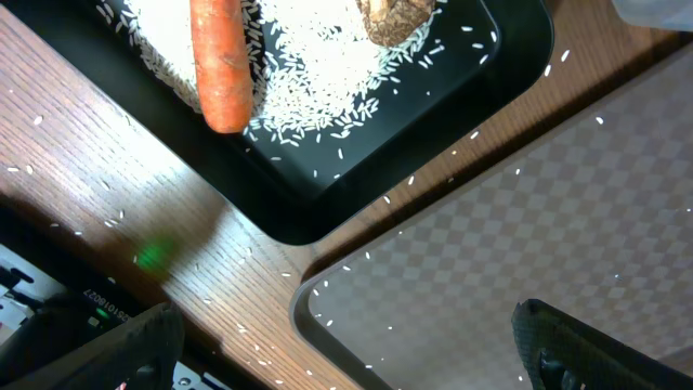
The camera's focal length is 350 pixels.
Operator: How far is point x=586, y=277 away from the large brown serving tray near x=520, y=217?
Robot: 89 millimetres
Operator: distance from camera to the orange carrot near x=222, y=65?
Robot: 178 millimetres
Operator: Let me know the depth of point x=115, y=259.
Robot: 271 millimetres
